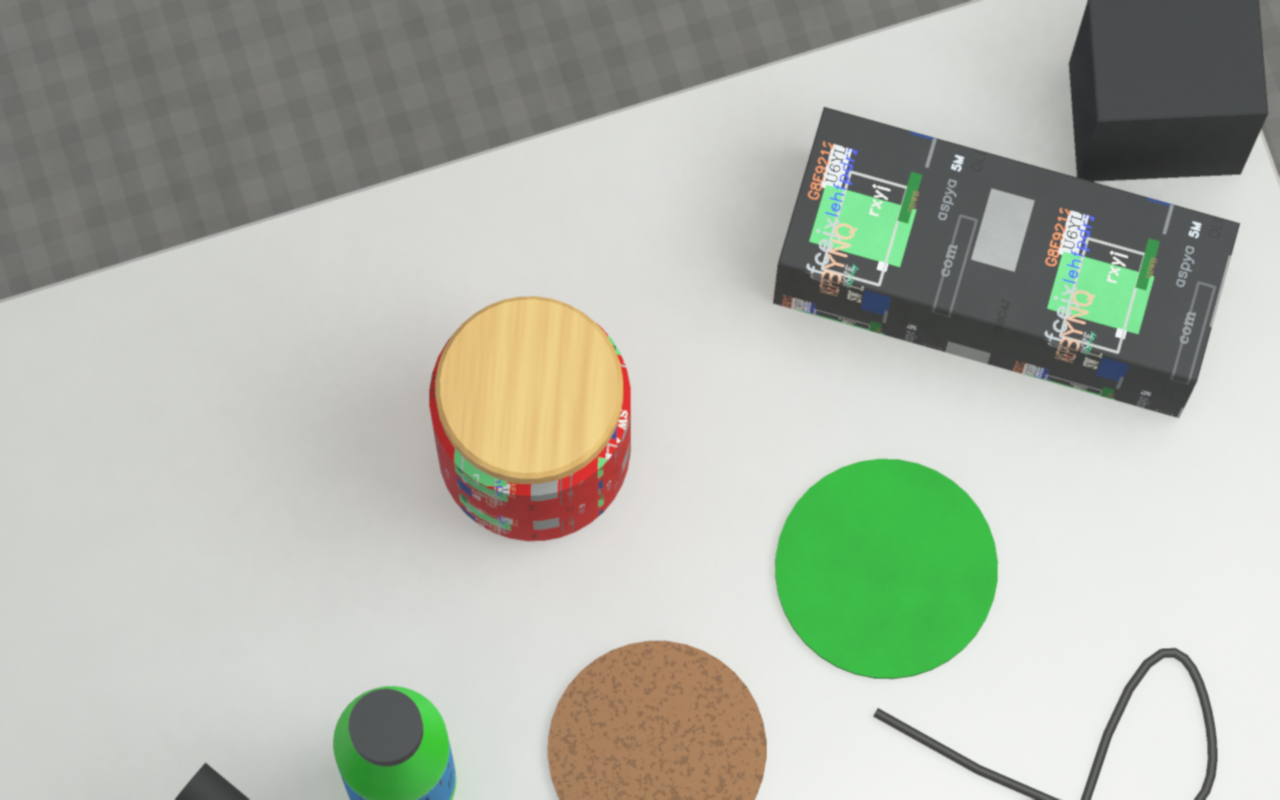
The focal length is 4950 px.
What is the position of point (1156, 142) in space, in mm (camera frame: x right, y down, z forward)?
(225, -112, 2153)

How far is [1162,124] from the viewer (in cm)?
212.5

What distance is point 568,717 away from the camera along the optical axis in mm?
2152

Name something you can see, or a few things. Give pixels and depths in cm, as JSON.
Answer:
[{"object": "box", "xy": [1004, 262], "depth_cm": 212.8}, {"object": "bottle", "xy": [394, 747], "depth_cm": 200.3}]

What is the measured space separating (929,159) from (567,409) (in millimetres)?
205

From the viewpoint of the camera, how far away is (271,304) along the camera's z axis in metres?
2.198

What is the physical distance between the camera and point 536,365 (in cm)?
206.5

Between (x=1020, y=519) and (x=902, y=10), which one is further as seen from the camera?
(x=902, y=10)

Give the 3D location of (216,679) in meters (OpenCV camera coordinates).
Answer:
(-0.185, 0.122, 2.159)

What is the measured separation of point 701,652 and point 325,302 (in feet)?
0.754

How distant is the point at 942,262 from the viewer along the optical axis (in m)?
2.128

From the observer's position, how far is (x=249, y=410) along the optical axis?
2187 mm

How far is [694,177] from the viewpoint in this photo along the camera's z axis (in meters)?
2.211

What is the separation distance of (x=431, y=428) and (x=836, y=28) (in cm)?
97.8

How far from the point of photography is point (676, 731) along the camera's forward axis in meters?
2.151

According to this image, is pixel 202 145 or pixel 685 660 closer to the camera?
pixel 685 660

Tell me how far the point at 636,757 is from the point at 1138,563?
237mm

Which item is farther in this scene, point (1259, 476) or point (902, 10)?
point (902, 10)
